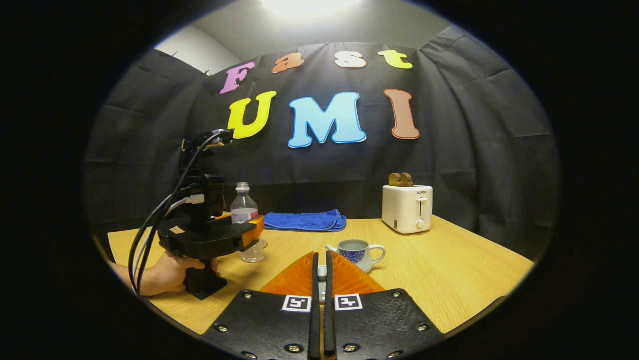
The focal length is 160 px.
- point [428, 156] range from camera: 0.635 m
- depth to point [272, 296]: 0.064 m
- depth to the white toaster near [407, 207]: 0.431 m
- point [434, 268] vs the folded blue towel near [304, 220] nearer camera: point [434, 268]
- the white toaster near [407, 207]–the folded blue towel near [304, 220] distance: 0.384 m
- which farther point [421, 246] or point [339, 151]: point [339, 151]
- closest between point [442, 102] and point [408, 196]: point [408, 196]
